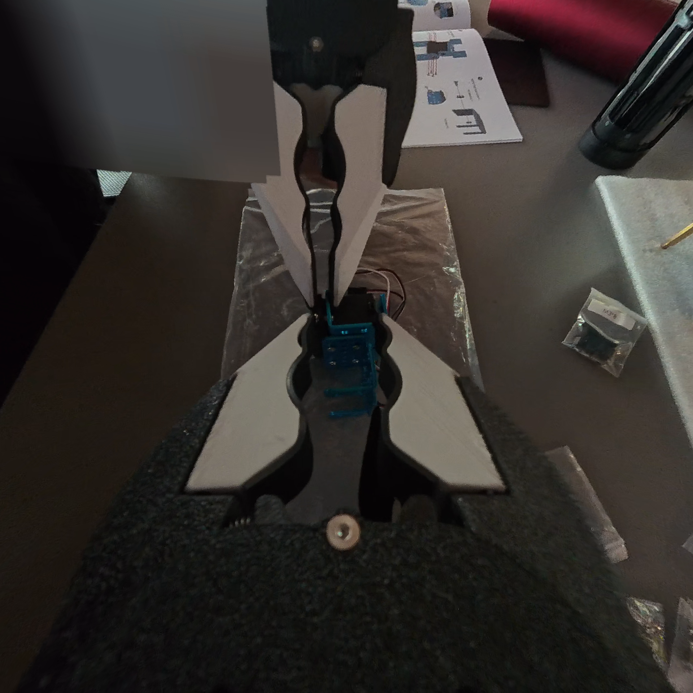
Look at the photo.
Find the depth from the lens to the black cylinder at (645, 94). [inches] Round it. About 9 inches from the camera.
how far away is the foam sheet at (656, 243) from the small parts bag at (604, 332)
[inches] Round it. Roughly 4 inches in a straight line.
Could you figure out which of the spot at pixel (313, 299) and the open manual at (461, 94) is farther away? My answer is the open manual at (461, 94).
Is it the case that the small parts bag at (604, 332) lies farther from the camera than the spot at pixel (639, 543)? Yes.
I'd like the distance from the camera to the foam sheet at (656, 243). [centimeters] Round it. The depth is 24 centimeters.
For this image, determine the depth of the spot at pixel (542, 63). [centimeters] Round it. It's about 34 centimeters away.
